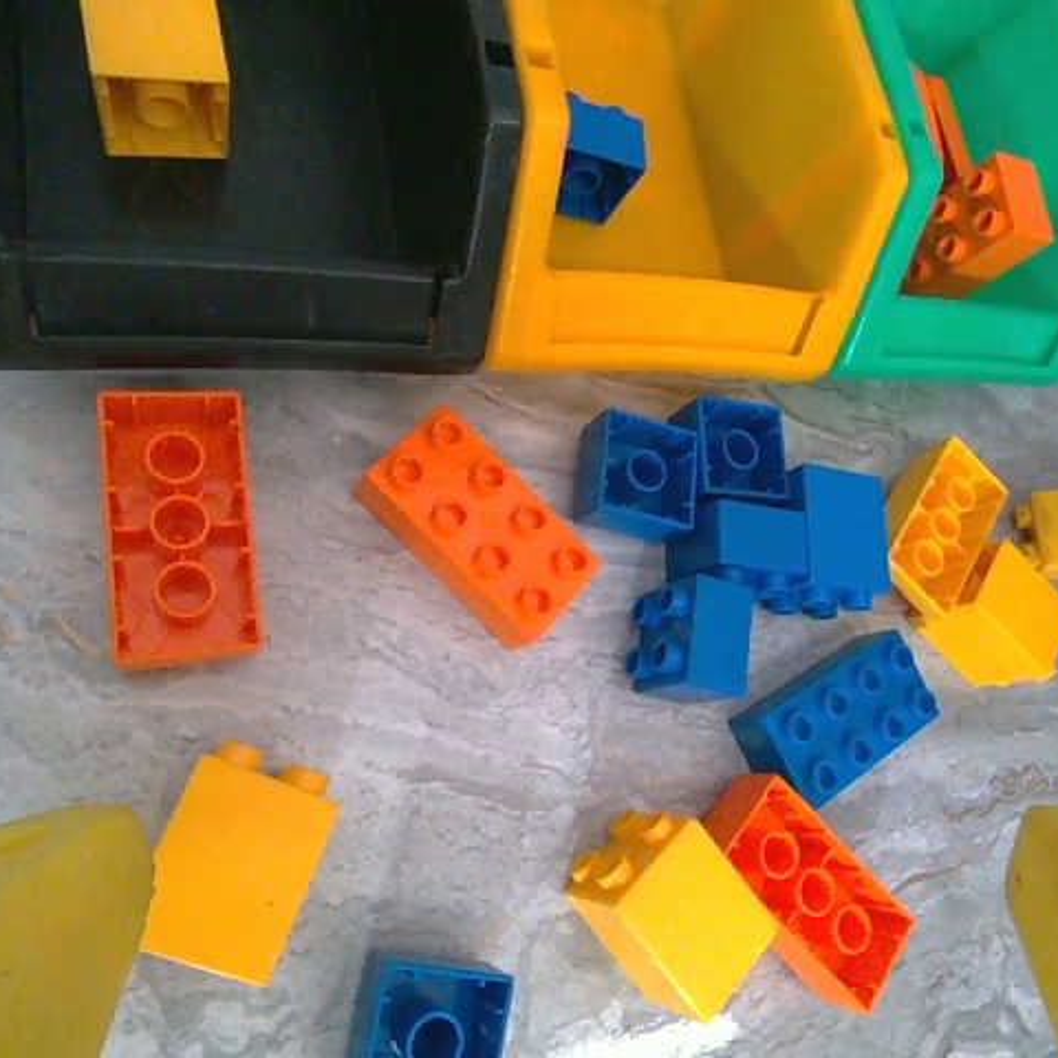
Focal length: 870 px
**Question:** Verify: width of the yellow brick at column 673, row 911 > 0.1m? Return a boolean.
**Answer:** False

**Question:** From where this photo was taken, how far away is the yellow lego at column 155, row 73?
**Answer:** 0.212m.

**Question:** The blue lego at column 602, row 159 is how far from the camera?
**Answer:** 0.269m.

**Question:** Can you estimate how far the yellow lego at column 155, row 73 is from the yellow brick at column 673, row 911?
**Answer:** 0.244m.

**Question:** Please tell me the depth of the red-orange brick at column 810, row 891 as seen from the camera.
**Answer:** 0.250m.

